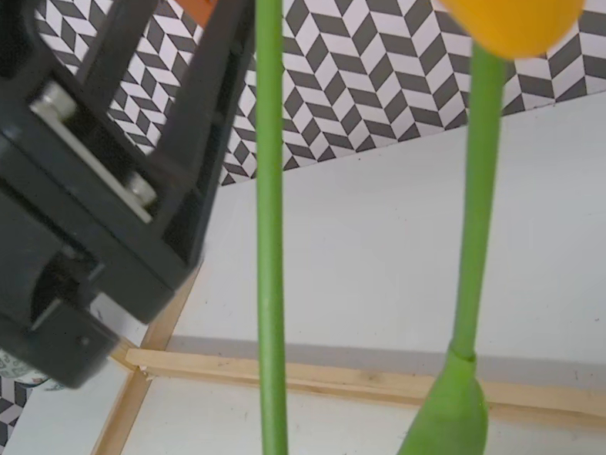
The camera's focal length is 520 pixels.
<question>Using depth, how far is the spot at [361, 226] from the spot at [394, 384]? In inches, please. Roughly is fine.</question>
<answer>7</answer>
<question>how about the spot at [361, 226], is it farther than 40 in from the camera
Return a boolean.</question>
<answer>false</answer>
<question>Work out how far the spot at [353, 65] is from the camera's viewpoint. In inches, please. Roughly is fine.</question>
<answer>19</answer>
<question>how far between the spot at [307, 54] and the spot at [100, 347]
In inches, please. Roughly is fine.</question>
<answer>17</answer>
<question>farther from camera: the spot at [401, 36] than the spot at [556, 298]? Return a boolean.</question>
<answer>true</answer>
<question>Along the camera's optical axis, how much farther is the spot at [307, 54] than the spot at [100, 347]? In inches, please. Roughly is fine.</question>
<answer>16</answer>
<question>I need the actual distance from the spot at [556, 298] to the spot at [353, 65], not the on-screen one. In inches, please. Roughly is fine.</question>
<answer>10</answer>
